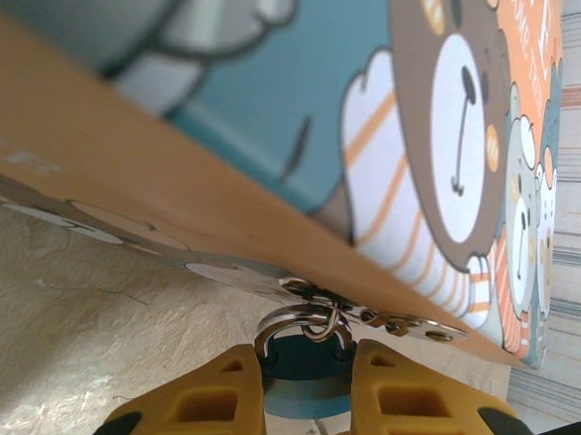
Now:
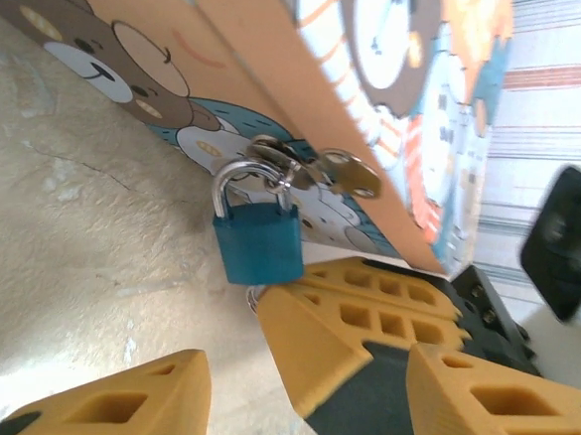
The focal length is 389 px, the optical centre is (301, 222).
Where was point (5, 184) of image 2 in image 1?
[18, 327]
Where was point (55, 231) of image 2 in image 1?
[69, 363]
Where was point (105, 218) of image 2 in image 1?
[122, 338]
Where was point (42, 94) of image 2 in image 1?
[55, 231]
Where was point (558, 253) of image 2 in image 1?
out of view
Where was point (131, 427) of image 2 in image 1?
on the gripper
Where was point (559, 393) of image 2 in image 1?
on the gripper
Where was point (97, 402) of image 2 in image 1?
on the gripper
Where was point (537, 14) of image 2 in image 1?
out of view
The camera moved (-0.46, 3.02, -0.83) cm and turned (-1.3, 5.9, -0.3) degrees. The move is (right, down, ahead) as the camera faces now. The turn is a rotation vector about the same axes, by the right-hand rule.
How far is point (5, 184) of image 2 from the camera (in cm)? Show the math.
Match in image 1: (18, 327)
Lens distortion: small
Corrected for the turn = (18, 327) rotated by (1.3, -5.9, 0.3) degrees = (-47, 325)
Parallax in y = 325 - 184 = 141 px
Pixels from centre = 325 - 222 = 103 px
Depth = (focal length * move down - pixels from centre * move ahead) / parallax = (389 * 3.02 - 103 * (-0.83)) / 141 = (1174.78 - (-85.49)) / 141 = 1260.27 / 141 = 8.9 cm
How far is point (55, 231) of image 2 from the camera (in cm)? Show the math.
Match in image 1: (69, 363)
Lens distortion: small
Corrected for the turn = (69, 363) rotated by (1.3, -5.9, 0.3) degrees = (12, 361)
Parallax in y = 361 - 231 = 130 px
Pixels from centre = 361 - 222 = 139 px
Depth = (focal length * move down - pixels from centre * move ahead) / parallax = (389 * 3.02 - 139 * (-0.83)) / 130 = (1174.78 - (-115.37)) / 130 = 1290.15 / 130 = 9.9 cm
